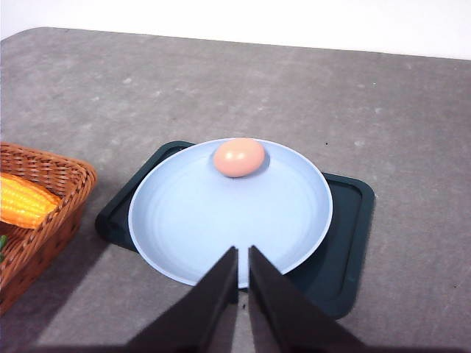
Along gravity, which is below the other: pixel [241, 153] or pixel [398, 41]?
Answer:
pixel [398, 41]
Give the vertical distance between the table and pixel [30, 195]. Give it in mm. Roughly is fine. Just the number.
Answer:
49
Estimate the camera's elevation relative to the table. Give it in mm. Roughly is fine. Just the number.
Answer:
274
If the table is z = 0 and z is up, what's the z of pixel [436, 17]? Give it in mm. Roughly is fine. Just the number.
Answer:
65
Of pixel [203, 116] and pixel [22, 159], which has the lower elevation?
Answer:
pixel [203, 116]
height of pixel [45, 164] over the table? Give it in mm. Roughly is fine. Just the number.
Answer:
54
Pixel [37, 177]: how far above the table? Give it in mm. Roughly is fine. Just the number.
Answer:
38
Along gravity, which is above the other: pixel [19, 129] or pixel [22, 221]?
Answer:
pixel [22, 221]
